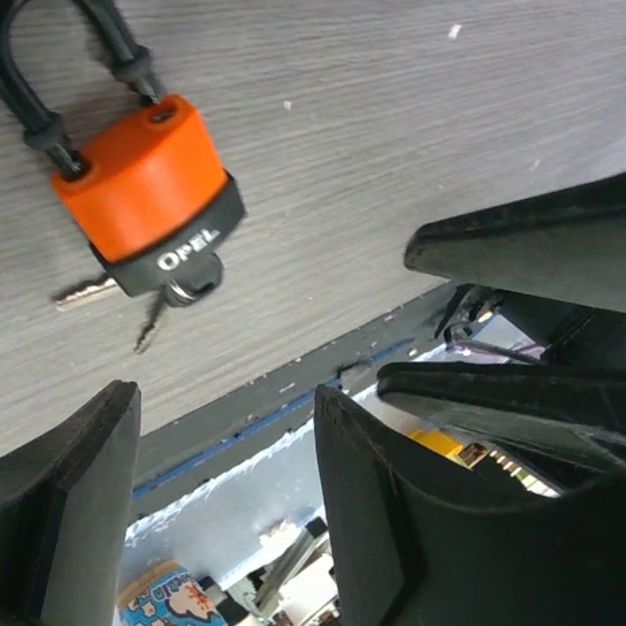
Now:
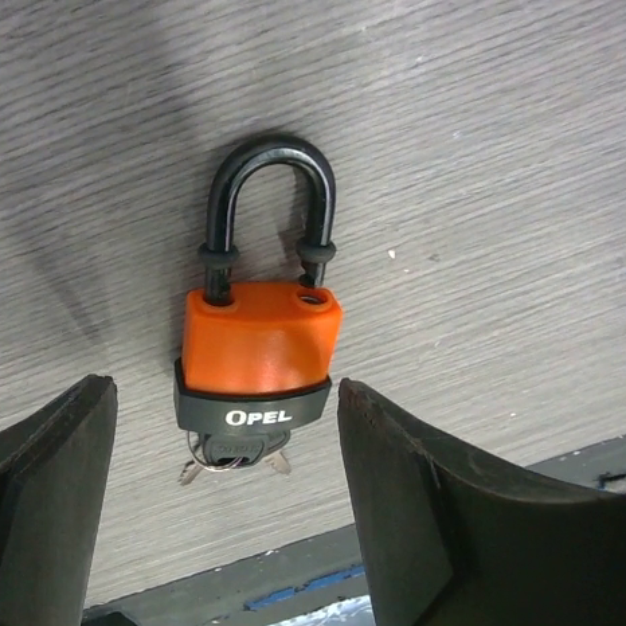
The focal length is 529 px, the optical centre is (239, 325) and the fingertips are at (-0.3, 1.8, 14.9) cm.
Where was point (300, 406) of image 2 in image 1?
[217, 216]
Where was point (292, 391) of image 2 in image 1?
[201, 208]
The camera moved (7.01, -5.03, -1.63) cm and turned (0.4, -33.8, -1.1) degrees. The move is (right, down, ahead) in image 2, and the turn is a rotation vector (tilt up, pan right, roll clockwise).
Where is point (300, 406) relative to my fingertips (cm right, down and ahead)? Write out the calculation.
In image 1: (217, 216)
Lens distortion: small
Corrected for the turn = (217, 216) rotated by (-0.4, 33.8, 1.1) degrees = (565, 205)
Parallax in x = 565 − 300 = 265 px
Pixels from centre = 565 − 239 = 326 px
Depth = (focal length × move right − pixels from centre × move ahead) / parallax = (529 × 7.01 − 326 × (-1.63)) / 265 = (3708.29 − (-531.38)) / 265 = 4239.67 / 265 = 16.0 cm
Right of the camera = (x − centre x) × depth / focal length = (300 − 239) × 16.0 / 529 = 1.8 cm
Down from the camera = (y − centre y) × depth / focal length = (406 − 325) × 16.0 / 529 = 2.4 cm
From the fingertips = (right, down, depth) − fingertips = (1.8, 2.4, 16.0) − (-0.3, 1.8, 14.9) = (2.1, 0.6, 1.1) cm
Between the fingers? maybe
